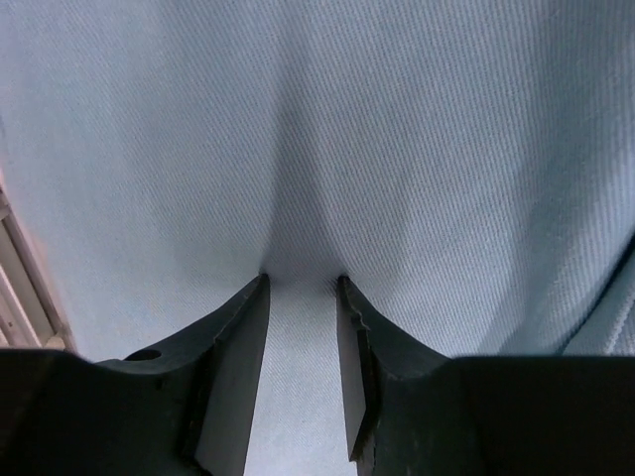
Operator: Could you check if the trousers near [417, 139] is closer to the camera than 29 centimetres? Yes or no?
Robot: Yes.
